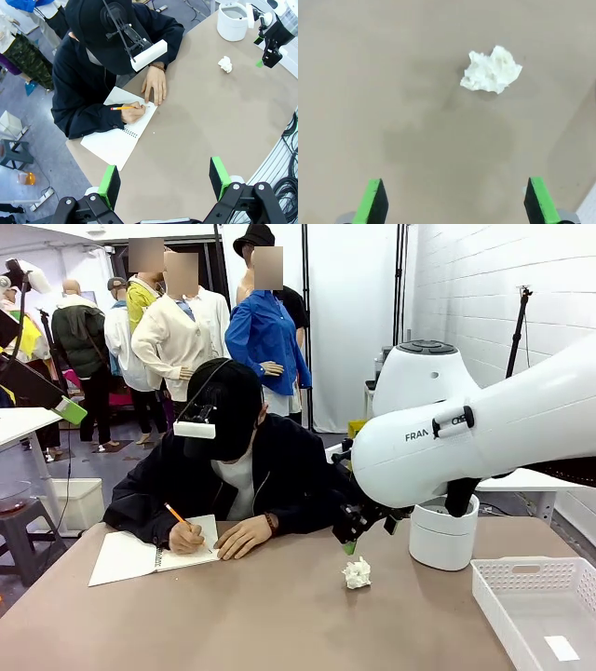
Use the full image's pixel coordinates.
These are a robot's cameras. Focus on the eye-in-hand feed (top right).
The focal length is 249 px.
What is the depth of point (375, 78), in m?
0.286
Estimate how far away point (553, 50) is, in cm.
30.4
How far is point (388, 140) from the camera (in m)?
0.299
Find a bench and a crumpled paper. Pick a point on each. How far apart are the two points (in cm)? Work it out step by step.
Bench: at (348, 44), depth ≈ 27.6 cm
Crumpled paper: at (491, 70), depth ≈ 28.0 cm
Difference in the image plane ≈ 18.4 cm
Depth difference = 28.0 − 27.6 = 0.4 cm
Total distance = √(difference in the image plane² + depth difference²) = √(18.4² + 0.4²) = 18.4 cm
